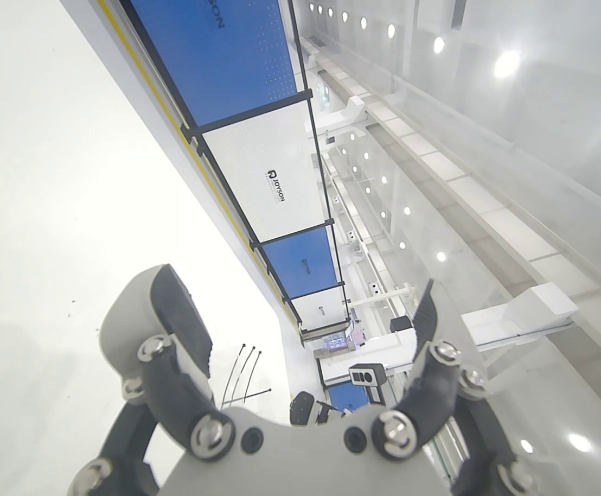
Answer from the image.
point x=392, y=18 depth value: 3.7 m
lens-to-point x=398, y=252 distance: 4.8 m
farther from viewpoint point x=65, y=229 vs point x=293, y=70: Point x=293, y=70
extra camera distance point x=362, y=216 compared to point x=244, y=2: 4.2 m
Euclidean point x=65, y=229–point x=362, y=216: 5.4 m
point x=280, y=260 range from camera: 2.2 m
